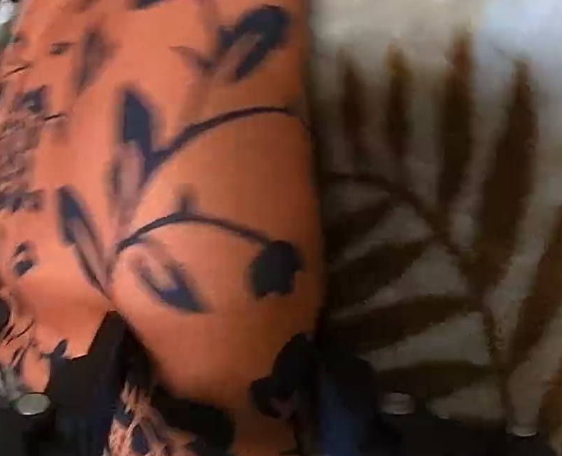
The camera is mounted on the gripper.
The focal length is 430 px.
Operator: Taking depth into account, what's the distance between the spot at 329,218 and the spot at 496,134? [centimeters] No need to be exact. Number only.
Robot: 5
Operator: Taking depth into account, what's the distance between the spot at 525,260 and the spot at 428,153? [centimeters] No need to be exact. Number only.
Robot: 3
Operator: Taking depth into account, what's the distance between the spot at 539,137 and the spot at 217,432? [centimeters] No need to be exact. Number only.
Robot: 10
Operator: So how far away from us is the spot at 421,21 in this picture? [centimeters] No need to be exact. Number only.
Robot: 10
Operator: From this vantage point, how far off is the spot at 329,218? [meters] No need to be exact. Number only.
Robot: 0.11
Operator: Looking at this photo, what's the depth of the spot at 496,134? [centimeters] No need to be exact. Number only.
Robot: 8
